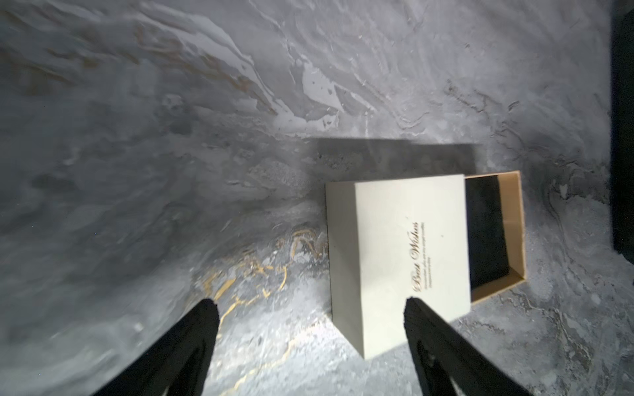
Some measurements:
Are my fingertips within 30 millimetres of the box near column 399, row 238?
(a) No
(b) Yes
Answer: (a) No
